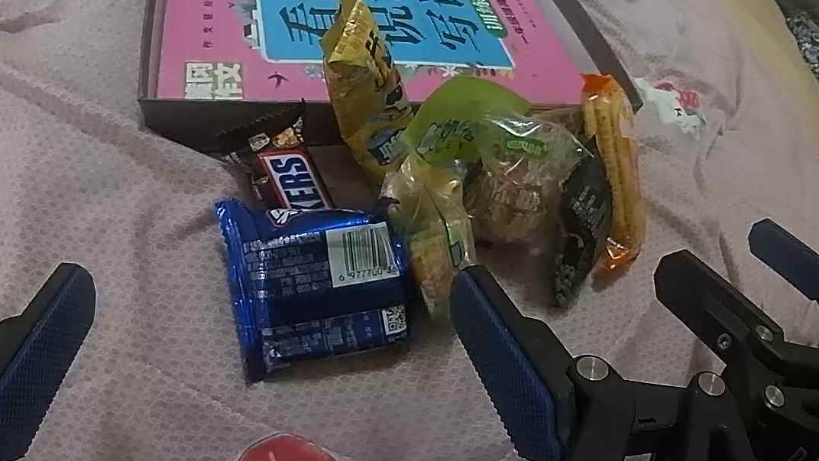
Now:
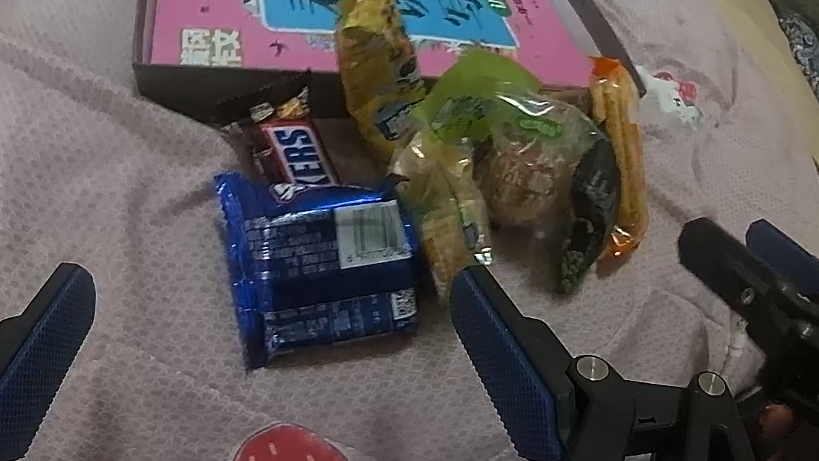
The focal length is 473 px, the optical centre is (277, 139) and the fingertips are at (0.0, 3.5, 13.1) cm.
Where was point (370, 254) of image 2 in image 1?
[361, 273]
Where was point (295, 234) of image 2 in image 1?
[289, 256]
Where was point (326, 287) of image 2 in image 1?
[319, 304]
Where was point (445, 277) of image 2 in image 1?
[432, 294]
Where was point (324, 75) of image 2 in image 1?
[318, 105]
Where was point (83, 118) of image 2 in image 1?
[94, 150]
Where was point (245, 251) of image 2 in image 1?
[244, 272]
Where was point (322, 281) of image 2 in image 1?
[315, 299]
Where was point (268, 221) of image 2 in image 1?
[264, 244]
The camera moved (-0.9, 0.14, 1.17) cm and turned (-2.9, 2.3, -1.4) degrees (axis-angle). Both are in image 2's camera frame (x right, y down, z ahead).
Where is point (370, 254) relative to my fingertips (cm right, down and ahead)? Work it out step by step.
Match in image 1: (361, 273)
Lens distortion: small
With the camera's turn undone = (361, 273) rotated by (2.9, -2.3, 1.4) degrees = (338, 248)
Parallax in x = 338 - 370 = -32 px
Pixels from centre = 338 - 277 = 61 px
Depth = (focal length * move right - pixels from centre * move ahead) / parallax = (473 * (-0.9) - 61 * 1.17) / (-32) = (-425.7 - 71.37) / (-32) = -497.07 / (-32) = 15.5 cm
Right of the camera ≈ 3.2 cm
Down from the camera ≈ 3.9 cm
Offset = (right, down, depth) - fingertips = (3.2, 3.9, 15.5) - (0.0, 3.5, 13.1) = (3.2, 0.4, 2.4) cm
Would the fingertips close on that exact spot? no
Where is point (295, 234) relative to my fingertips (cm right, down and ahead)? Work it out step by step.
Match in image 1: (289, 256)
Lens distortion: small
With the camera's turn undone = (289, 256) rotated by (2.9, -2.3, 1.4) degrees = (267, 231)
Parallax in x = 267 - 295 = -28 px
Pixels from centre = 267 - 277 = -10 px
Depth = (focal length * move right - pixels from centre * move ahead) / parallax = (473 * (-0.9) - (-10) * 1.17) / (-28) = (-425.7 - (-11.7)) / (-28) = -414 / (-28) = 14.8 cm
Right of the camera = (x - centre x) * depth / focal length = (295 - 277) * 14.8 / 473 = 0.6 cm
Down from the camera = (y - centre y) * depth / focal length = (234 - 139) * 14.8 / 473 = 3.0 cm
Offset = (right, down, depth) - fingertips = (0.6, 3.0, 14.8) - (0.0, 3.5, 13.1) = (0.6, -0.5, 1.7) cm
Would the fingertips close on that exact spot? no
